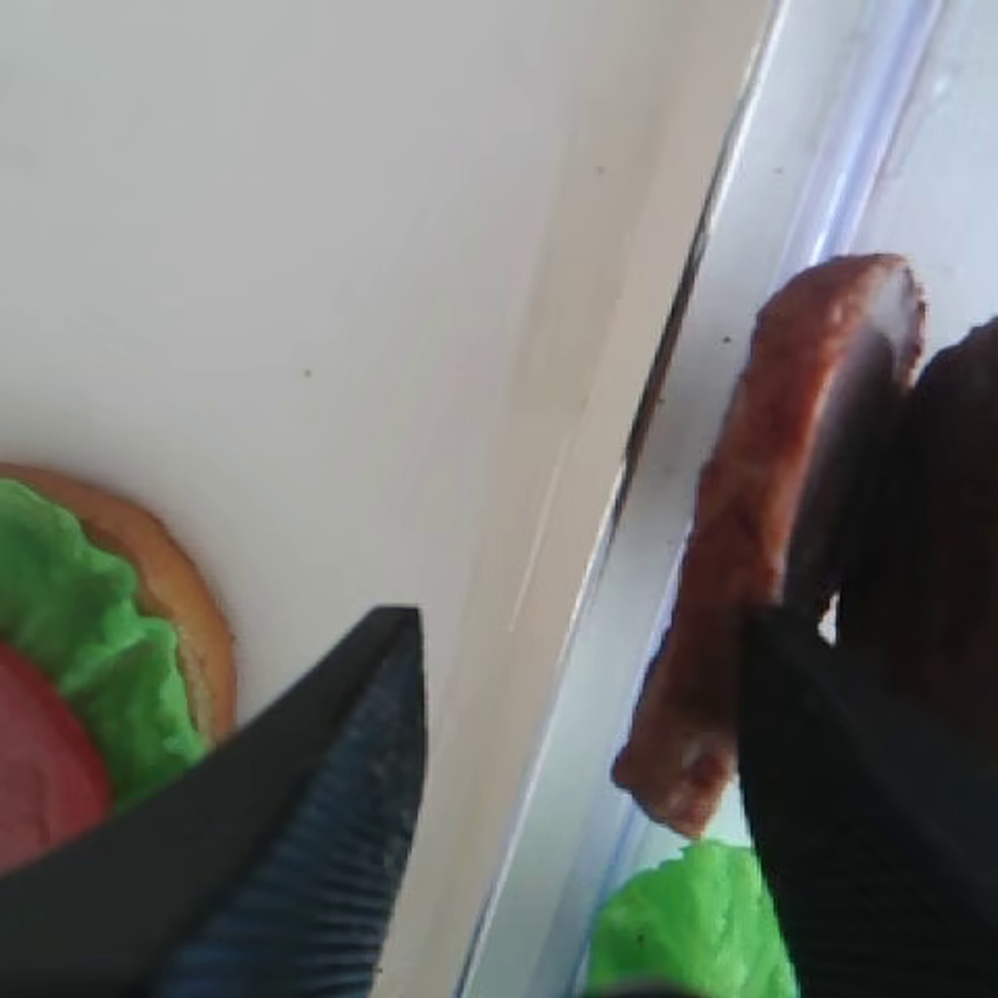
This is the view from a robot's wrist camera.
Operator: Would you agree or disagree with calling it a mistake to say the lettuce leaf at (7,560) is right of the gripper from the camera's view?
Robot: Agree
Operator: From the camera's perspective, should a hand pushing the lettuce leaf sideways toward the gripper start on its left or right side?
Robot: Left
